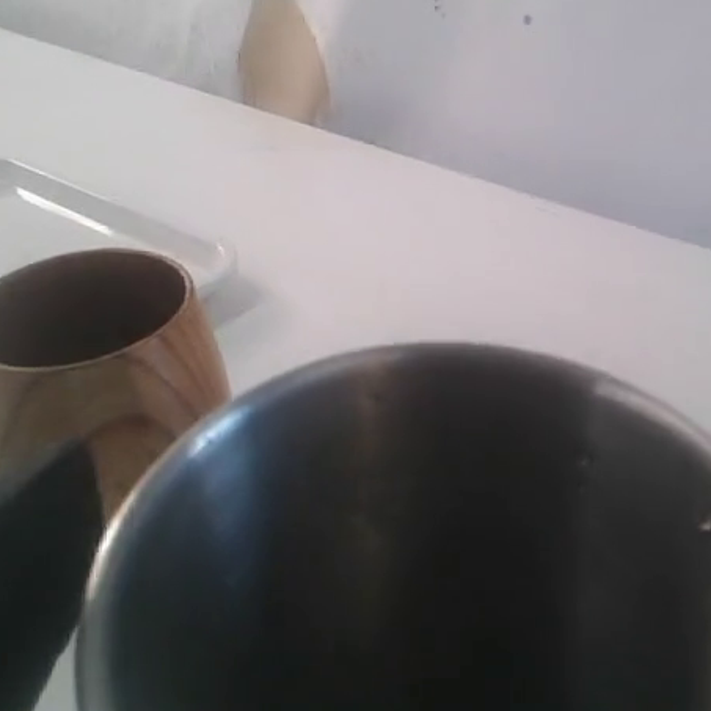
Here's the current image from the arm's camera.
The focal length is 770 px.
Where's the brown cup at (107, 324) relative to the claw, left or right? Left, as far as I can tell.
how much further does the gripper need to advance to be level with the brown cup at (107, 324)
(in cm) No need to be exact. Approx. 13 centimetres.
